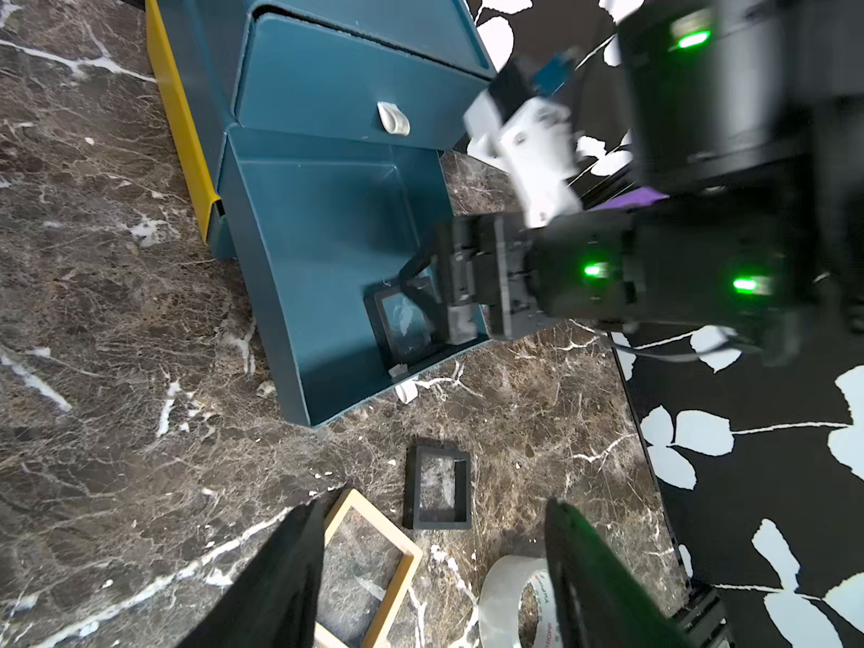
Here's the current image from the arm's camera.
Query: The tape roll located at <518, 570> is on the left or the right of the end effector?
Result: right
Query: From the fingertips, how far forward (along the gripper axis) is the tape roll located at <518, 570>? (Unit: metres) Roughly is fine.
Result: Something like 0.16 meters.
